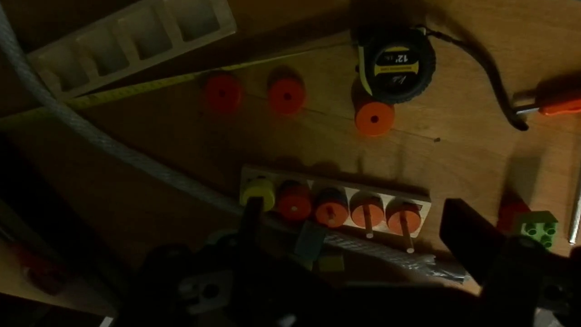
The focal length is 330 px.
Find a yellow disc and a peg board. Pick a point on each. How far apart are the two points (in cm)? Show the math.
Yellow disc: at (259, 187), depth ≈ 36.0 cm
Peg board: at (394, 198), depth ≈ 36.9 cm
Offset across the image ≈ 14.9 cm
Depth offset = 36.9 - 36.0 = 0.9 cm
Total distance = sqrt(offset across the image^2 + depth offset^2) = sqrt(14.9^2 + 0.9^2) = 14.9 cm
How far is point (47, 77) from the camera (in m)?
0.345
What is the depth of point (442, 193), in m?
0.372
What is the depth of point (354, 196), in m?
0.374
